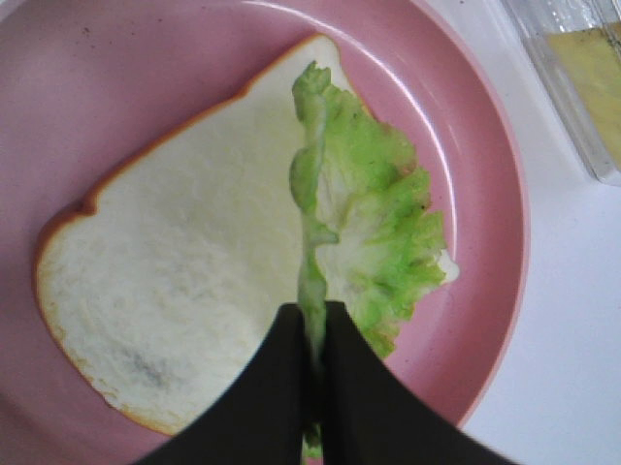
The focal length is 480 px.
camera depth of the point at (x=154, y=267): 15.3 cm
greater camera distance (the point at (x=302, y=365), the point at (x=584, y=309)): the point at (x=584, y=309)
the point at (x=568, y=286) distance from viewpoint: 23.9 cm
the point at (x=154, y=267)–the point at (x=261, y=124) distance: 5.8 cm
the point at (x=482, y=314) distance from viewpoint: 20.0 cm
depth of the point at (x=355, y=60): 18.1 cm
